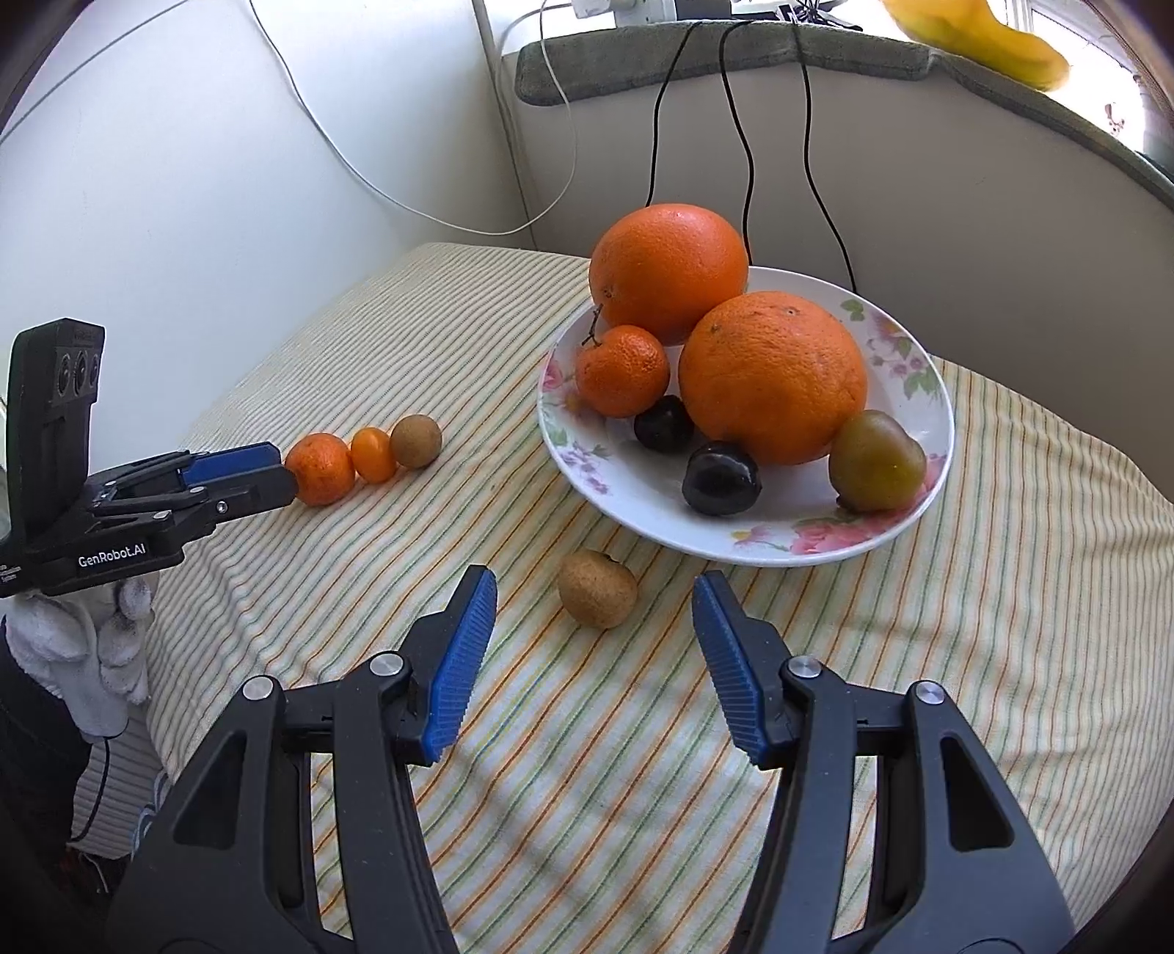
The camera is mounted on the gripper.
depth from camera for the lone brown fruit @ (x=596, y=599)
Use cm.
Depth: 13.6 cm.
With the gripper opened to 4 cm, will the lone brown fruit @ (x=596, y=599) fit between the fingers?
Yep.
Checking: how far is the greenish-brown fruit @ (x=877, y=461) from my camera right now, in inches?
About 4.7 in.
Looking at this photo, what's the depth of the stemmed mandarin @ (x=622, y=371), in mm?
The camera is 163 mm from the stemmed mandarin @ (x=622, y=371).
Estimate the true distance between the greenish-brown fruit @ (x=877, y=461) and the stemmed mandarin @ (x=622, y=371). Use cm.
They're about 9.4 cm apart.
